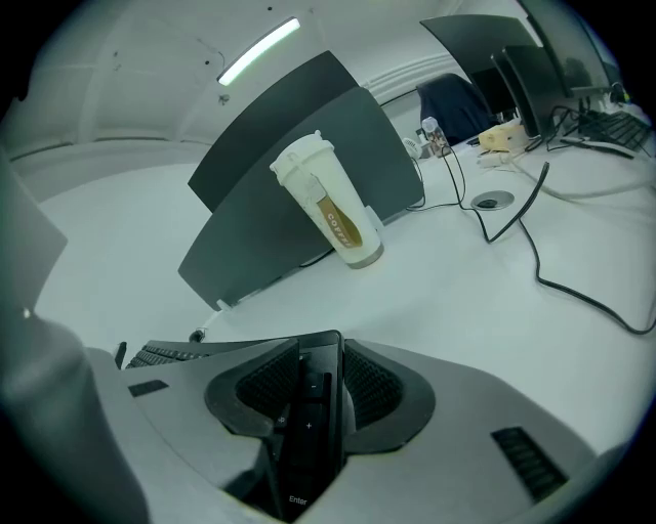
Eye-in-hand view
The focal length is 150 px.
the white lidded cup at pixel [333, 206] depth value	16.5 cm
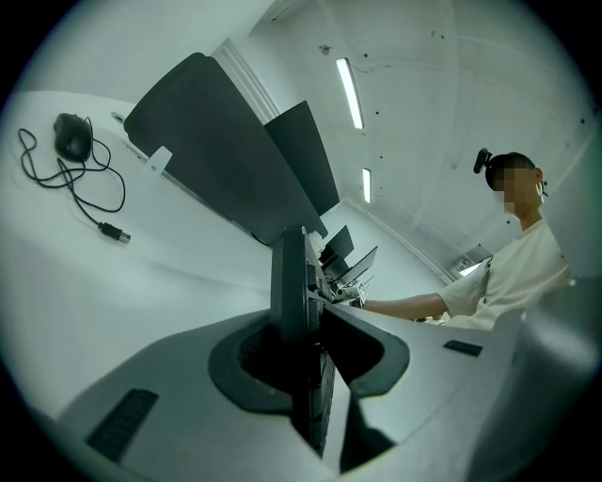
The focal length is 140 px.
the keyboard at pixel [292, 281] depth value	8.0 cm
